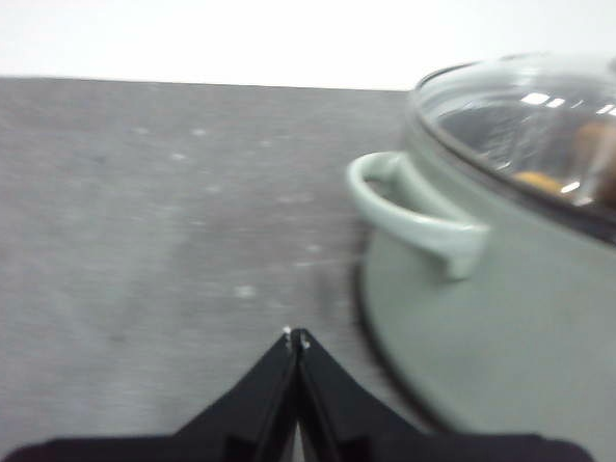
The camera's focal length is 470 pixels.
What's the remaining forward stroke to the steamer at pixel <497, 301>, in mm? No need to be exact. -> ~51 millimeters
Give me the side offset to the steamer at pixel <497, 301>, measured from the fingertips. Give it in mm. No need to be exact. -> Right: 78 millimeters
